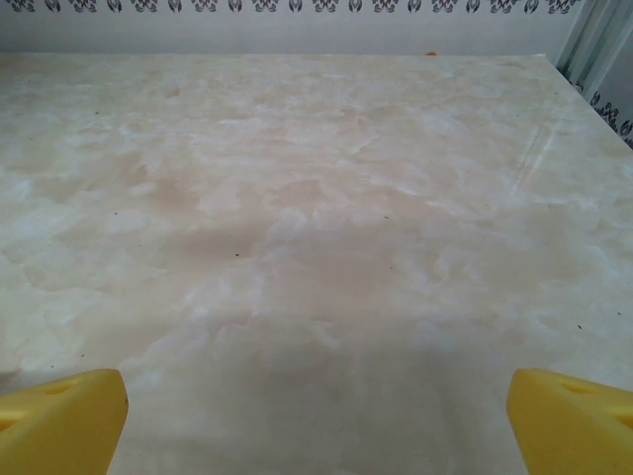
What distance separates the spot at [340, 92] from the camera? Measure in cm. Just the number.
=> 34.8
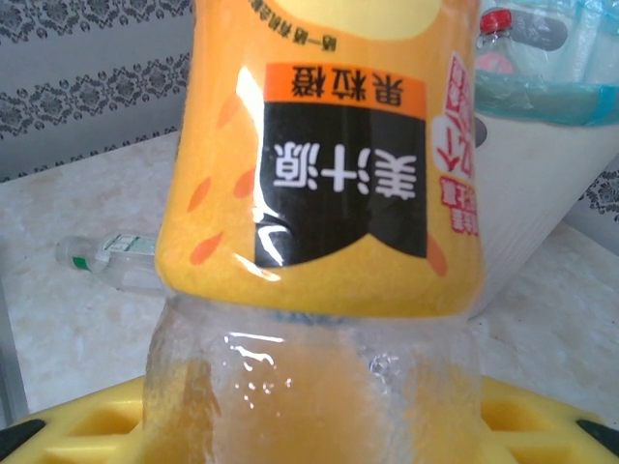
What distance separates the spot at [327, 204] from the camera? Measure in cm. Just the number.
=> 6.3
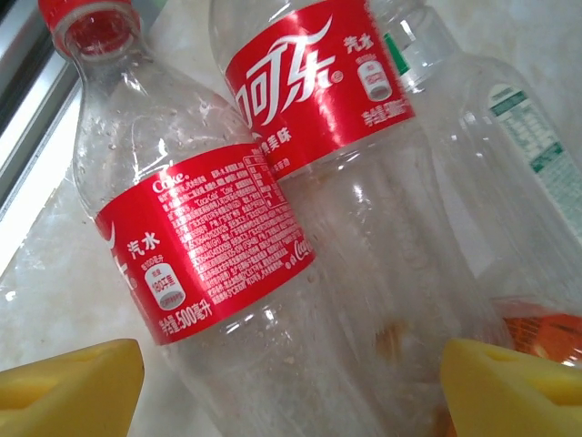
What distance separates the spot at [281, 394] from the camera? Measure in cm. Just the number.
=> 16.1
